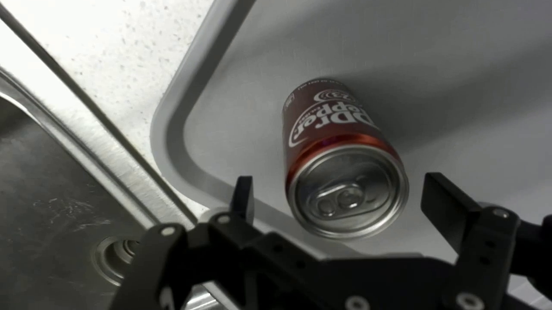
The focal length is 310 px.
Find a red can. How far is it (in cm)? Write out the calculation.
Pixel: (346, 175)
Edges: (285, 161), (398, 155)
Apparent size = √((398 − 285)² + (161 − 155)²) = 113 px
True size ≈ 5.1 cm
Depth = focal length × true size / apparent size = 310 × 5.1 / 113 = 14.0 cm
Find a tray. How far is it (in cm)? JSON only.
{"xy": [443, 63], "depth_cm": 21.9}
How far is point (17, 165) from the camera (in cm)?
39.1
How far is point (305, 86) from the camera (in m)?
0.214
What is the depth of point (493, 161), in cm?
25.8
